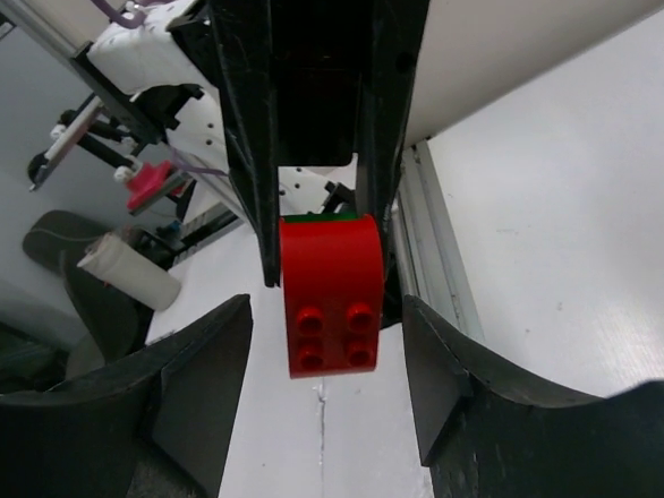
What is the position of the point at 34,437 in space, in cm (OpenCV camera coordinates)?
(-3.3, 2.1, 5.0)

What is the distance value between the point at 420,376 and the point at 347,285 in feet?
0.13

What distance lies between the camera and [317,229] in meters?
0.15

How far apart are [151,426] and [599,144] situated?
23.85 inches

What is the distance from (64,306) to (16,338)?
0.953 feet

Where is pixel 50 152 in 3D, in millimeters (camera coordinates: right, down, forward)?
(-522, -180, 828)

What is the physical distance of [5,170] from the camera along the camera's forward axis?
247.1 cm

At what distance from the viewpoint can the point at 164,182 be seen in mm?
1430

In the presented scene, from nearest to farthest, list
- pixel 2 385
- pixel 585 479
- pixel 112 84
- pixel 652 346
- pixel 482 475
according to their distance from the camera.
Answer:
pixel 585 479 < pixel 482 475 < pixel 652 346 < pixel 112 84 < pixel 2 385

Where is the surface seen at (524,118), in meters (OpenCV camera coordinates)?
(0.283, -0.193, 0.645)

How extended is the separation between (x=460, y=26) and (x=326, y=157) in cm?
58.6

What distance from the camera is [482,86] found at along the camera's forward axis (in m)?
0.74

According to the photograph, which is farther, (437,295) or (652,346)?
(437,295)

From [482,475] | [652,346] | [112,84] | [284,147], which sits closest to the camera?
[482,475]

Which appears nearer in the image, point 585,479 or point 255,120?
point 585,479

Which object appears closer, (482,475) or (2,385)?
(482,475)

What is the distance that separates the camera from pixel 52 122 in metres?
2.24

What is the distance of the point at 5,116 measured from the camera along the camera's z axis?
7.235 ft

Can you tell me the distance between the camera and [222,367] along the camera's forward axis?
4.50 inches

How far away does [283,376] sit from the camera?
0.63 meters

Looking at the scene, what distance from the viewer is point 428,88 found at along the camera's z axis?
0.75 metres

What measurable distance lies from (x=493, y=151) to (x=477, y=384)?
62.8 centimetres

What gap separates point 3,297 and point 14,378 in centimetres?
42.6
